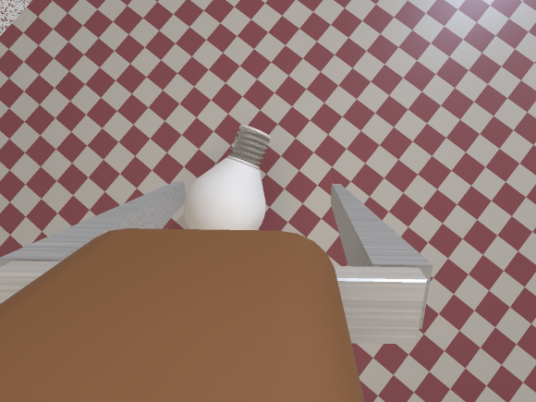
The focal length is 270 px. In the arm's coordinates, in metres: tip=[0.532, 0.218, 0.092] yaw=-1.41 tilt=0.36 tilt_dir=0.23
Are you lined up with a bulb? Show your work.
Bulb: pixel (231, 188)
Where the gripper would land: (270, 192)
Error right in the picture ≈ -0.019 m
Error up in the picture ≈ 0.003 m
Picture right, in the arm's axes = (cos(yaw), sin(yaw)) = (cos(-1.41), sin(-1.41)) = (0.160, -0.987)
Picture up, in the arm's axes = (-sin(yaw), cos(yaw)) = (0.987, 0.160)
Move = error right · picture right + error up · picture up = -0.019 · (0.160, -0.987) + 0.003 · (0.987, 0.160) = (0.000, 0.019) m
Goal = tip + move = (0.532, 0.218) + (0.000, 0.019) = (0.532, 0.237) m
Length of the move = √(0.000² + 0.019²) = 0.019 m
Lined up (within 0.02 m)? 0.019 < 0.02, so yes
